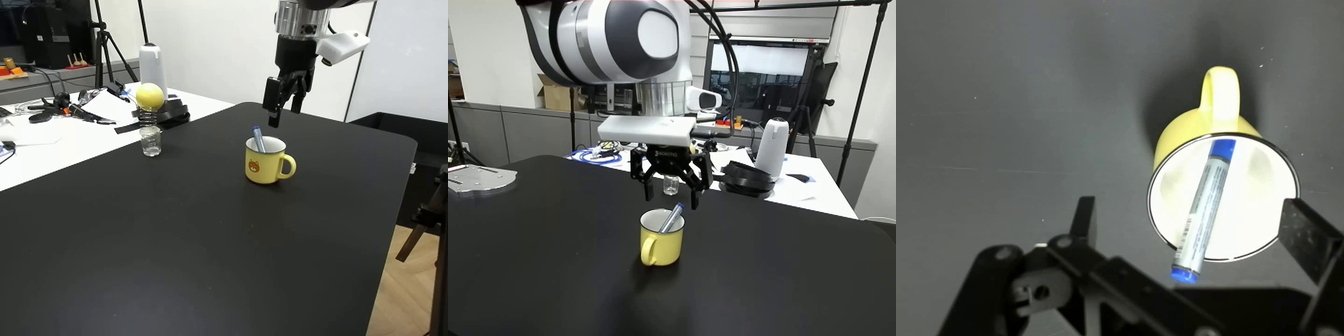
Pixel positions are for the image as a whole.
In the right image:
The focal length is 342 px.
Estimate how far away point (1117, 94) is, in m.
0.289
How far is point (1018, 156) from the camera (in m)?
0.322
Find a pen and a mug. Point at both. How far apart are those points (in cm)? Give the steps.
Pen: at (1205, 209), depth ≈ 21.7 cm
Mug: at (1182, 132), depth ≈ 23.5 cm
Offset across the image ≈ 5.2 cm
Depth offset = 23.5 − 21.7 = 1.8 cm
Straight-line distance = √(offset across the image² + depth offset²) = √(5.2² + 1.8²) = 5.5 cm
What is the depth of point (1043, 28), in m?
0.271
